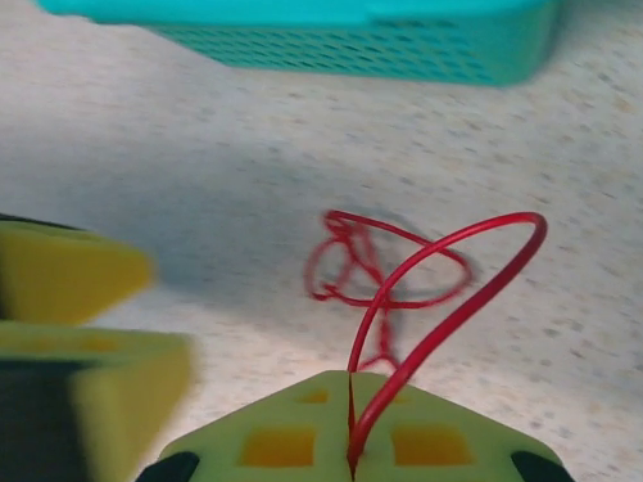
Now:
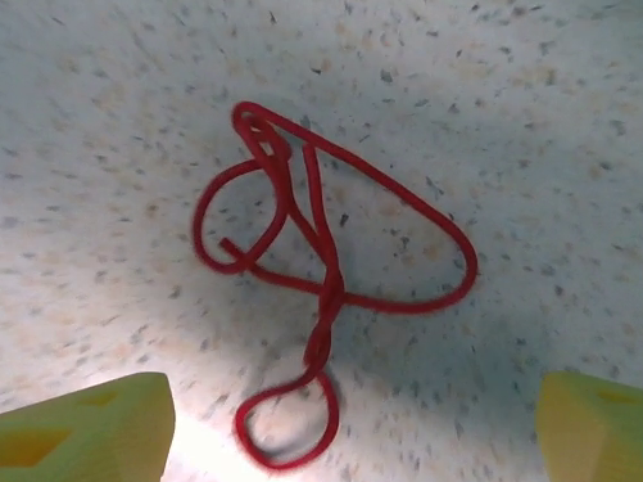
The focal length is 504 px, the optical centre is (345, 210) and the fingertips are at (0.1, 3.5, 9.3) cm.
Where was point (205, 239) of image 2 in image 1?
[313, 284]
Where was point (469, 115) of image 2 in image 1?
[457, 190]
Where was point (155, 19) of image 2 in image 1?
[277, 179]
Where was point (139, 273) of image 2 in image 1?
[281, 321]
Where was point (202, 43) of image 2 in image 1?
[303, 185]
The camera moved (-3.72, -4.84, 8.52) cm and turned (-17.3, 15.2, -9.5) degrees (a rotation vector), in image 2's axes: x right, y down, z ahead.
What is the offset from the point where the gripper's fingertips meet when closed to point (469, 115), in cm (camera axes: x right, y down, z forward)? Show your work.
In image 1: (457, 190)
Lens distortion: small
Without the rotation = (457, 190) rotated by (17.3, -15.2, 9.5) degrees = (338, 42)
Disparity in x = 338 - 469 = -131 px
Pixels from centre = 338 - 345 = -7 px
Depth = (focal length * move right - pixels from centre * move ahead) / disparity = (504 * (-3.72) - (-7) * 8.52) / (-131) = (-1874.88 - (-59.64)) / (-131) = -1815.24 / (-131) = 13.9 cm
Right of the camera = (x - centre x) * depth / focal length = (469 - 345) * 13.9 / 504 = 3.4 cm
Down from the camera = (y - centre y) * depth / focal length = (115 - 210) * 13.9 / 504 = -2.6 cm
Offset = (right, down, depth) - fingertips = (3.4, -2.6, 13.9) - (0.1, 3.5, 9.3) = (3.3, -6.1, 4.6) cm
Between the fingers? no
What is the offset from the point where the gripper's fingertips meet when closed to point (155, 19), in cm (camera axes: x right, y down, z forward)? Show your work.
In image 1: (277, 179)
Lens distortion: small
Without the rotation = (277, 179) rotated by (17.3, -15.2, 9.5) degrees = (142, -16)
Disparity in y = -16 - 19 = -35 px
Pixels from centre = -16 - 210 = -226 px
Depth = (focal length * move down - pixels from centre * move ahead) / disparity = (504 * (-4.84) - (-226) * 8.52) / (-35) = (-2439.36 - (-1925.52)) / (-35) = -513.84 / (-35) = 14.7 cm
Right of the camera = (x - centre x) * depth / focal length = (155 - 345) * 14.7 / 504 = -5.5 cm
Down from the camera = (y - centre y) * depth / focal length = (19 - 210) * 14.7 / 504 = -5.6 cm
Offset = (right, down, depth) - fingertips = (-5.5, -5.6, 14.7) - (0.1, 3.5, 9.3) = (-5.6, -9.1, 5.4) cm
Between the fingers? no
